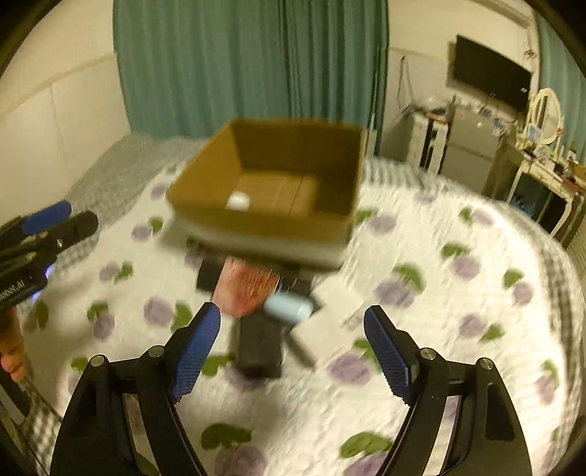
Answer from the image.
| camera-to-surface at (x=363, y=107) distance | 66.7 inches |
| camera depth of the surface at (x=229, y=119) | 52.2 inches |
| range to the surface at (x=197, y=301) | 10.6 inches |
| the surface at (x=393, y=228) z-depth | 12.4 inches |
| distance between the surface at (x=423, y=286) and the surface at (x=393, y=228) | 4.1 inches |
| the surface at (x=423, y=286) camera distance | 9.8 inches |
| the surface at (x=229, y=119) / the surface at (x=279, y=253) distance | 56.3 inches |
